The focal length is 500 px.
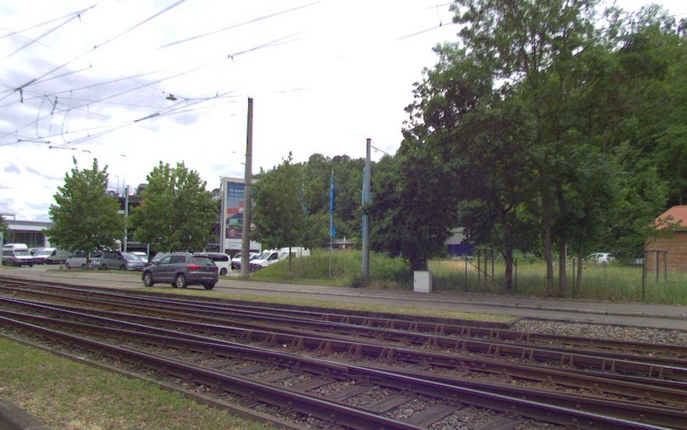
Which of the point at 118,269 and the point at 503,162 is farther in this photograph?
the point at 118,269

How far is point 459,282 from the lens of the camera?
82.2 ft

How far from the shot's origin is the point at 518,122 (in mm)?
20604

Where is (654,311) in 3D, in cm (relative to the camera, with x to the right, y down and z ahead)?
(1032, 311, 1656)

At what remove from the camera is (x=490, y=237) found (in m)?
24.0

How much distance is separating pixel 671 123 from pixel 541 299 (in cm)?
3947

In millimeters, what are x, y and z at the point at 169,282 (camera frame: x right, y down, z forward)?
(-8071, 3041, 23395)

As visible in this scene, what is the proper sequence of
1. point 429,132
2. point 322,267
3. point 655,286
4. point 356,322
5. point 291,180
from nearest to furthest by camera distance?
point 356,322 < point 655,286 < point 429,132 < point 291,180 < point 322,267

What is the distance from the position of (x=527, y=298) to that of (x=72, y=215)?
125 ft

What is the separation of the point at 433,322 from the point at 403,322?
1064 mm

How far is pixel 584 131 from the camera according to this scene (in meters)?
20.4

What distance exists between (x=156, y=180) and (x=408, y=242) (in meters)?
21.8

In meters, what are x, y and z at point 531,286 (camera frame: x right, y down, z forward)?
(8.33, 3.10, 22.11)

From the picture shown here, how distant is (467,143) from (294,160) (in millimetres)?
14834

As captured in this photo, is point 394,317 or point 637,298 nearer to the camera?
point 394,317

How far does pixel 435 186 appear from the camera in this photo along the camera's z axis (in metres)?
19.7

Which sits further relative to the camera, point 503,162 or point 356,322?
point 503,162

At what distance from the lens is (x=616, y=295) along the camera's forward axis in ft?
65.6

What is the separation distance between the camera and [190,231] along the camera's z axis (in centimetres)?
3711

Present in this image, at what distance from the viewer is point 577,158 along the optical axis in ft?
57.7

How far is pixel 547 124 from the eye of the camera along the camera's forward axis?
2066 centimetres

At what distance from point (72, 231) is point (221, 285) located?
29060mm

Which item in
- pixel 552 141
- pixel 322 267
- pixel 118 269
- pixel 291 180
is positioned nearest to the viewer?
pixel 552 141
